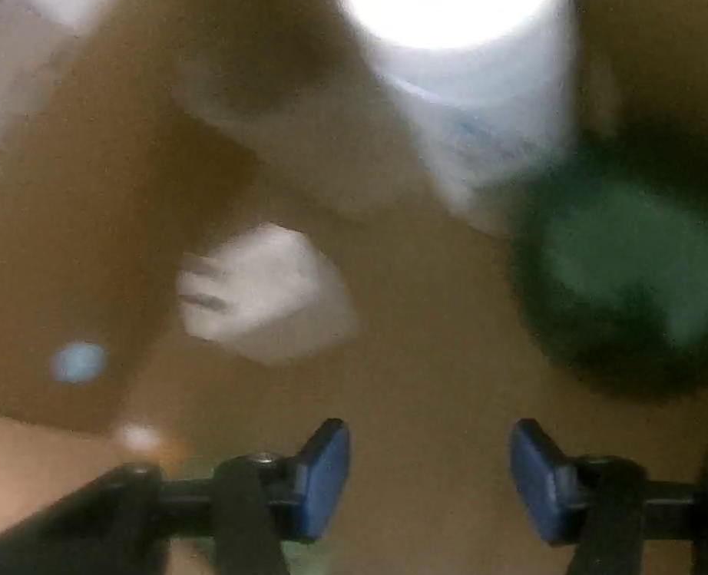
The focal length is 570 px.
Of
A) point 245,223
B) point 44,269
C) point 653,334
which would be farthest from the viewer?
point 245,223

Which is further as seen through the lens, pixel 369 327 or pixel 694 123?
pixel 369 327

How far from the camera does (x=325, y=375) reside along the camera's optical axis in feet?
0.761

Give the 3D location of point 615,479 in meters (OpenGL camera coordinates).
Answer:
(0.043, -0.032, -0.085)

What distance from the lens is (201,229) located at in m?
0.264

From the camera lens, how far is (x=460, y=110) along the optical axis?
0.148 meters

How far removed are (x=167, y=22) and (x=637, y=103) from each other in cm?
18.3

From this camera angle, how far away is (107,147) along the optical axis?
21.1 cm

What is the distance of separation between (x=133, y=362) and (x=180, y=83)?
127 mm

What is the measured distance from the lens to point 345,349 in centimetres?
23.3

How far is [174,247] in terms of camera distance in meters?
0.255

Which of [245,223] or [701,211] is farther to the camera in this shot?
[245,223]

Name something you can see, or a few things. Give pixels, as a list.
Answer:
- plug (265, 297)

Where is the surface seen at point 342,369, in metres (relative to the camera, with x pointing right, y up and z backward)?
(-0.005, -0.033, -0.231)

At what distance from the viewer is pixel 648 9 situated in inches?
5.73

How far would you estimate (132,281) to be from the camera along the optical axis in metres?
0.243

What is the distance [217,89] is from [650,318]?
7.76 inches

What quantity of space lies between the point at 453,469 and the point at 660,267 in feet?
0.344
